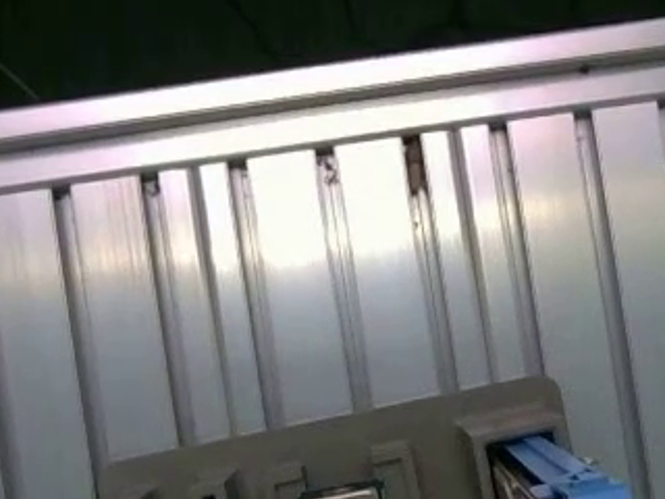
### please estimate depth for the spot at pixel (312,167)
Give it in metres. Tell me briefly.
Seen from the camera, the spot at pixel (312,167) lies at a depth of 0.381 m.

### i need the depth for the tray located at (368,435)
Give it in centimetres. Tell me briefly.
From the lens, the tray located at (368,435) is about 35.8 cm away.

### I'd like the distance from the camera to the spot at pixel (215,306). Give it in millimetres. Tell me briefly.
In camera coordinates, the spot at pixel (215,306) has a depth of 379 mm.

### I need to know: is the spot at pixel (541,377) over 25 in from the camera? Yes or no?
No.

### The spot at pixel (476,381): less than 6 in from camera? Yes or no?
No.

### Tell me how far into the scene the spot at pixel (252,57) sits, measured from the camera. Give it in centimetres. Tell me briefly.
The z-distance from the camera to the spot at pixel (252,57) is 124.7 cm.

